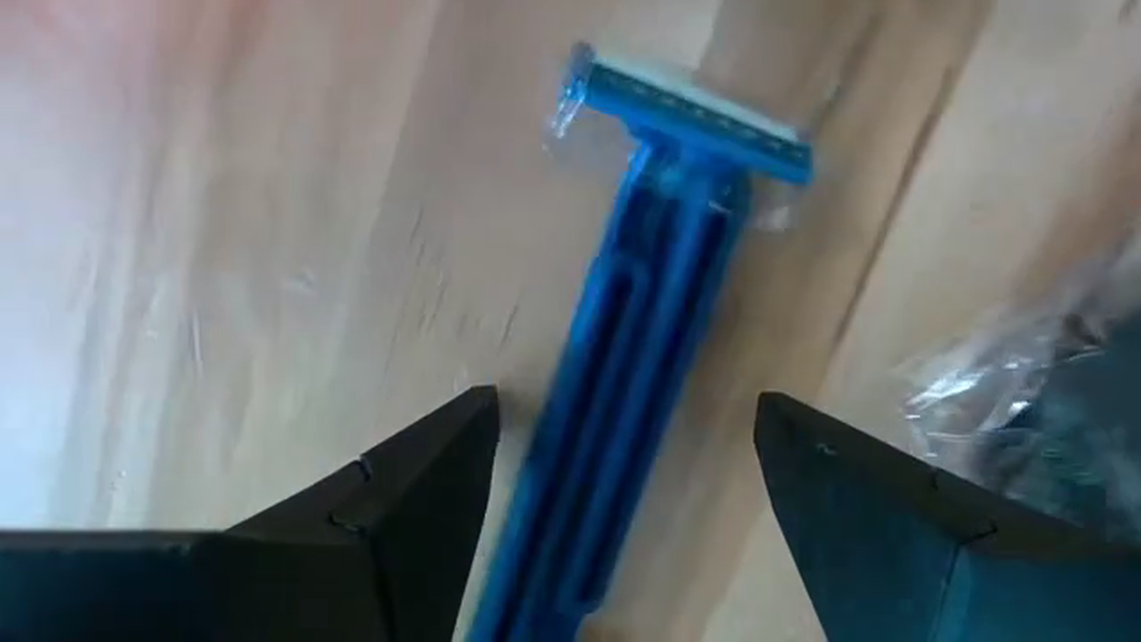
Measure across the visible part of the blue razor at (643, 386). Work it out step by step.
Real span ≈ 9.2 cm
Edge pixels: (610, 578), (695, 88)
Apparent span = √((695 - 610)² + (578 - 88)²) = 497 px
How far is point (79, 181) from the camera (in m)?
0.097
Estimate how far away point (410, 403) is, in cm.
10.6
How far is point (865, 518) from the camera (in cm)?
7.3
